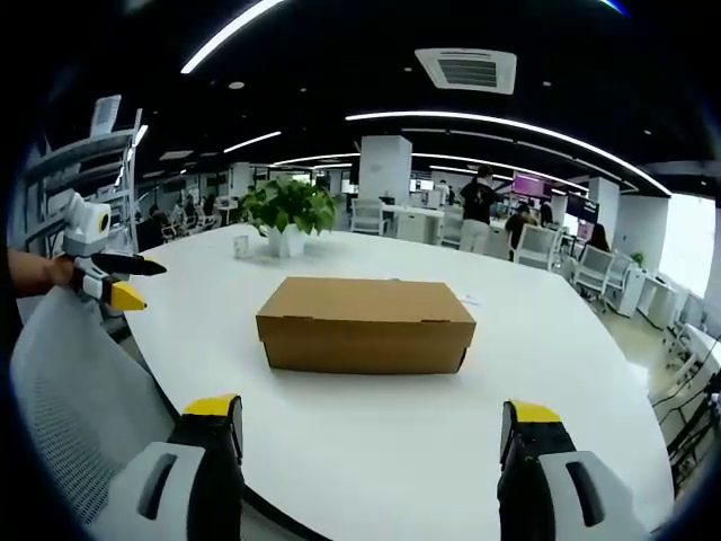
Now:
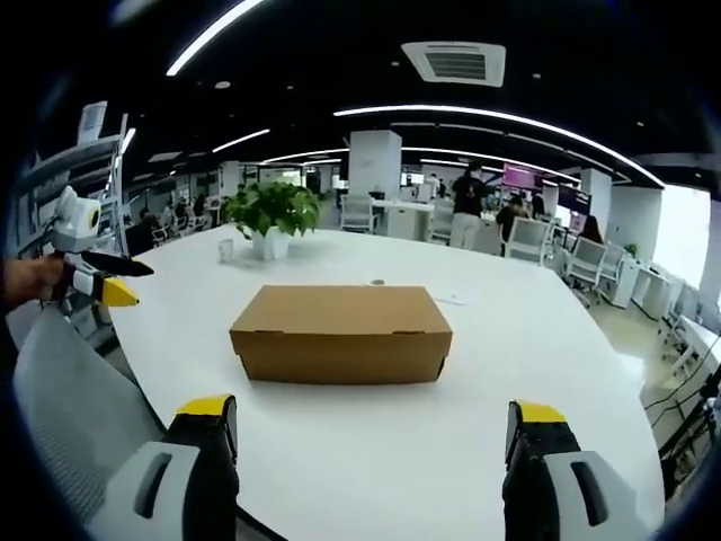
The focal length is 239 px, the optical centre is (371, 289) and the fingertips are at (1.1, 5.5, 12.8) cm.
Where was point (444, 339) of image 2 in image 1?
[467, 330]
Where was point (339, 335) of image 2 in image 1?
[369, 321]
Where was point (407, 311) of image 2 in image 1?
[431, 302]
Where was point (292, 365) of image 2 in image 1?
[317, 353]
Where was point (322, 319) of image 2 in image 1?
[350, 307]
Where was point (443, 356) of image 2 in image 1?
[465, 347]
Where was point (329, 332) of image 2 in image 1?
[358, 318]
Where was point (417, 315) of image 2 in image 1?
[441, 306]
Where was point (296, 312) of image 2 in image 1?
[324, 301]
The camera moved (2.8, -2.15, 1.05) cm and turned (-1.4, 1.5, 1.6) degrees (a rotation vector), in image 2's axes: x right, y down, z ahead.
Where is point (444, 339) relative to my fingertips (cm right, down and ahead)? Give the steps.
Same point in image 1: (467, 330)
Lens distortion: small
Without the rotation = (467, 330) rotated by (1.4, -1.5, -1.6) degrees = (460, 321)
Shift in y = 321 − 339 = -18 px
Pixels from centre = 321 − 289 = 32 px
Depth = (focal length × move down − pixels from centre × move ahead) ÷ shift = (239 × (-2.15) − 32 × 1.05) ÷ (-18) = (-513.85 − 33.6) ÷ (-18) = -547.45 ÷ (-18) = 30.4 cm
Right of the camera ≈ 9.8 cm
Down from the camera ≈ 6.7 cm
Offset = (right, down, depth) − fingertips = (9.8, 6.7, 30.4) − (1.1, 5.5, 12.8) = (8.7, 1.2, 17.6) cm
If I closed now, would that point be between the fingertips? no
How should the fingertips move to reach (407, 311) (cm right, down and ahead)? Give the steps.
Same point in image 1: (431, 302)
Lens distortion: small
Without the rotation = (431, 302) rotated by (1.4, -1.5, -1.6) degrees = (425, 295)
Shift in x = 425 − 407 = 18 px
Pixels from centre = 425 − 371 = 54 px
Depth = (focal length × move right − pixels from centre × move ahead) ÷ shift = (239 × 2.8 − 54 × 1.05) ÷ 18 = (669.2 − 56.7) ÷ 18 = 612.5 ÷ 18 = 34.0 cm
Right of the camera = (x − centre x) × depth ÷ focal length = (407 − 371) × 34.0 ÷ 239 = 5.1 cm
Down from the camera = (y − centre y) × depth ÷ focal length = (311 − 289) × 34.0 ÷ 239 = 3.1 cm
Offset = (right, down, depth) − fingertips = (5.1, 3.1, 34.0) − (1.1, 5.5, 12.8) = (4.0, -2.4, 21.2) cm
If I closed now, would that point be between the fingertips? no
